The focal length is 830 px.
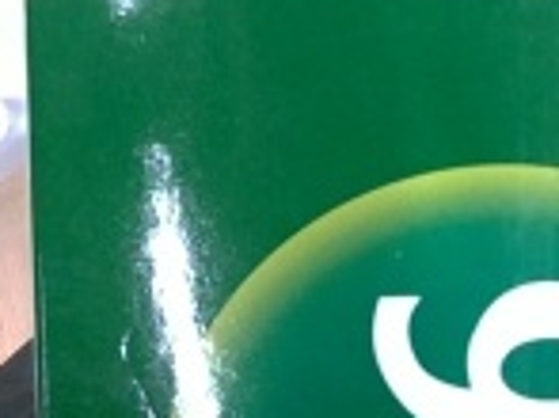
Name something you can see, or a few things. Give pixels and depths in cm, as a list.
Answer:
- green box (500, 374): 6.4 cm

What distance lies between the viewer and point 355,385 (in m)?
0.066

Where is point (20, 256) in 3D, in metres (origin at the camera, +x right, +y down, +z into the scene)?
(-0.080, 0.016, 0.274)

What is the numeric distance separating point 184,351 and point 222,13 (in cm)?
2.8

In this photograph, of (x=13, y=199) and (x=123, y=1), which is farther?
(x=13, y=199)

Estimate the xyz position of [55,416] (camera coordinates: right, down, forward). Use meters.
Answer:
(-0.019, 0.018, 0.071)

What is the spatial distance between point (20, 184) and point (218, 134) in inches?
8.77

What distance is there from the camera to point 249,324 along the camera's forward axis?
68 mm

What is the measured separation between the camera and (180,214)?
0.230 feet

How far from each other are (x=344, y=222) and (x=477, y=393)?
1.8 cm

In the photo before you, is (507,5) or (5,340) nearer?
(507,5)

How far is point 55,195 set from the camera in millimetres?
73

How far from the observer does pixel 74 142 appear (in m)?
0.073

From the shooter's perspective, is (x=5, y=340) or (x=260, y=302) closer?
(x=260, y=302)

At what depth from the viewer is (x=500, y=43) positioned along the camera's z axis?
0.066 metres

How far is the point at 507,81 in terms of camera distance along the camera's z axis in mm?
65

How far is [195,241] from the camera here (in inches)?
2.74
